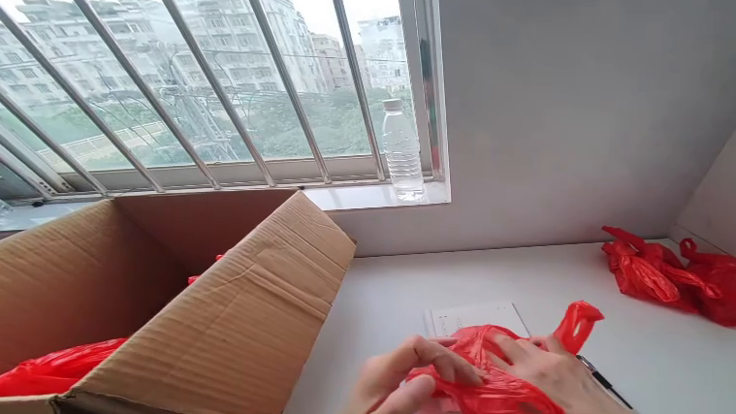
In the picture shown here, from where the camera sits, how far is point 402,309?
1.665 ft

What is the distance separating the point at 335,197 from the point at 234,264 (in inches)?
19.15

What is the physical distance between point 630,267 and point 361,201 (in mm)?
620

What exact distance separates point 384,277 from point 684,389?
23.53 inches

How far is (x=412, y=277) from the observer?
23.38 inches

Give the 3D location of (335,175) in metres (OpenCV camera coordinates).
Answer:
(-0.075, -0.102, 0.894)

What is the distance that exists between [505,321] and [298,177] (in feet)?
2.14

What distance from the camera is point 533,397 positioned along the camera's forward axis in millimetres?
155

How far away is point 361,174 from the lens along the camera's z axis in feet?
2.97

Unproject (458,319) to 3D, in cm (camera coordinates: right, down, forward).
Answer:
(14.5, 24.4, 45.6)

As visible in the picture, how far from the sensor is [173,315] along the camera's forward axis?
0.28 metres

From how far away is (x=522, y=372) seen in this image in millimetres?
221

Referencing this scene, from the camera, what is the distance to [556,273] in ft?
1.73

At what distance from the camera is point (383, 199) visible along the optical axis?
31.52 inches

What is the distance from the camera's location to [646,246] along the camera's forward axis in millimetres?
457

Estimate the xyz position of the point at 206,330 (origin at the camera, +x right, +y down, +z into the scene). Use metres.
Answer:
(-0.140, 0.144, 0.287)
